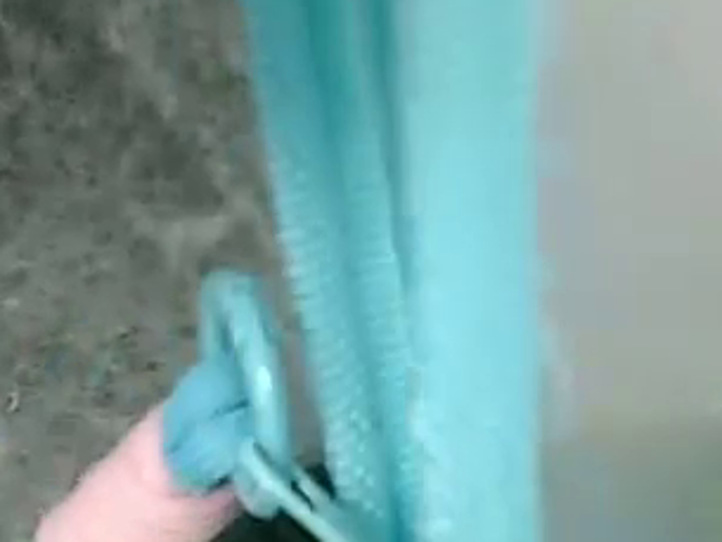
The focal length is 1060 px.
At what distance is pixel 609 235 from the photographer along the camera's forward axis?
15.7 centimetres

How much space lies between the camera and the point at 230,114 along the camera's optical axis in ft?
0.543

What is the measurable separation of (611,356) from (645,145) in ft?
0.106

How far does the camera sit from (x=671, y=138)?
0.519ft

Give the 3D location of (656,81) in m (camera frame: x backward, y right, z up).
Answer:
(-0.157, 0.044, 0.029)

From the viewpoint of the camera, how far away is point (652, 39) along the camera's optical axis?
0.510 feet

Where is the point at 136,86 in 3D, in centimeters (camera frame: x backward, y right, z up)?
(-16.4, -3.2, 2.7)

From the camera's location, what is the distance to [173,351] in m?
0.166

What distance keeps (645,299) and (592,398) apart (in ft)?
0.057

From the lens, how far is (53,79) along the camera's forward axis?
16.3cm

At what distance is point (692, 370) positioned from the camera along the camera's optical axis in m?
0.162

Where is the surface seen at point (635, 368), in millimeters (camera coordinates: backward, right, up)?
(-159, 42, -15)

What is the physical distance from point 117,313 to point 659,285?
82 millimetres

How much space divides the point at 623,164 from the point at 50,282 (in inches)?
3.39

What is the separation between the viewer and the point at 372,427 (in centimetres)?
11.5

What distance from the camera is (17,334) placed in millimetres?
165
